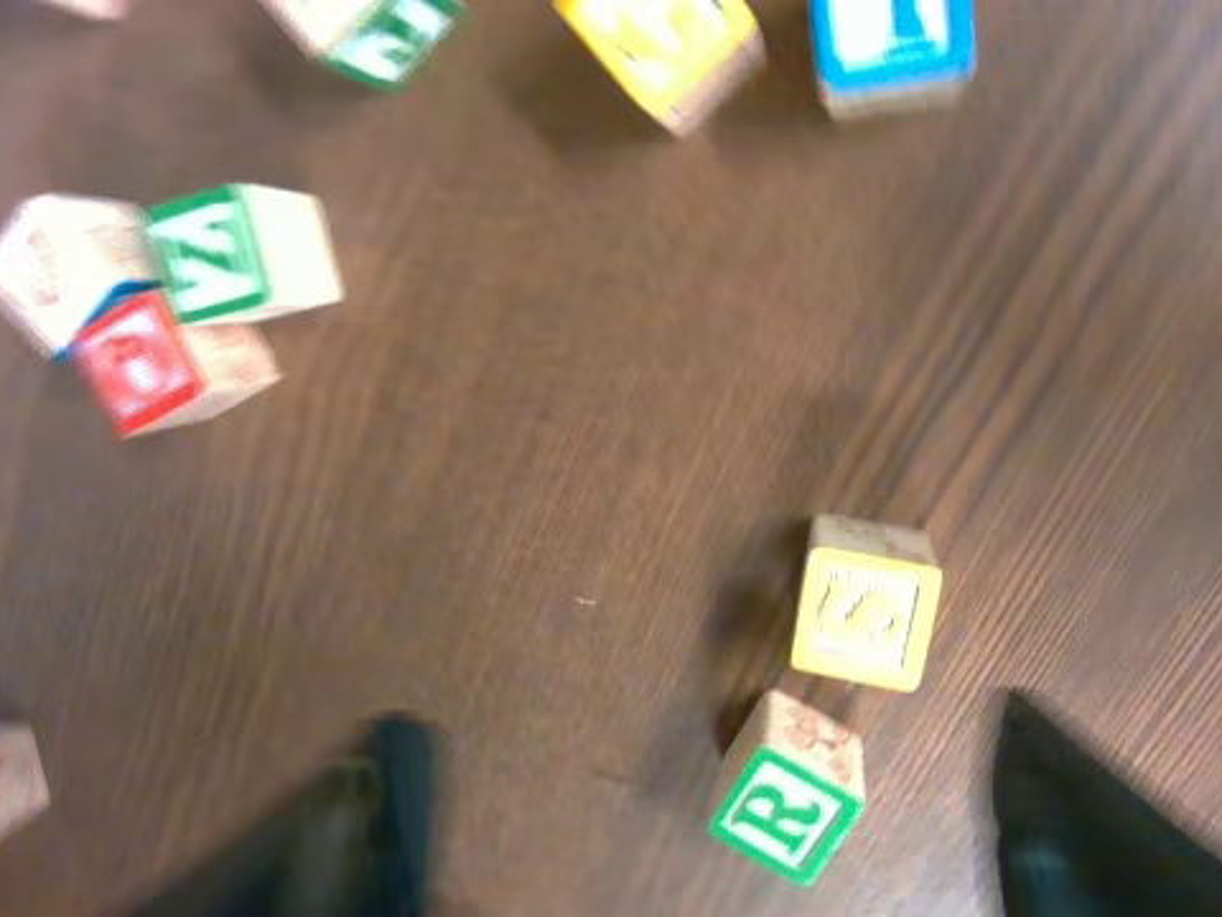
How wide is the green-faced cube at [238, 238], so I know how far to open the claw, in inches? I'd estimate 1.7 inches.
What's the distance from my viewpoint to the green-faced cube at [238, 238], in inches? It's roughly 8.0 inches from the lens.
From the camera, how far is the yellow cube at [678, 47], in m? About 0.176 meters from the camera.
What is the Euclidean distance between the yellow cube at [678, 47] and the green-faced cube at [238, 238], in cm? It's about 11.8 centimeters.
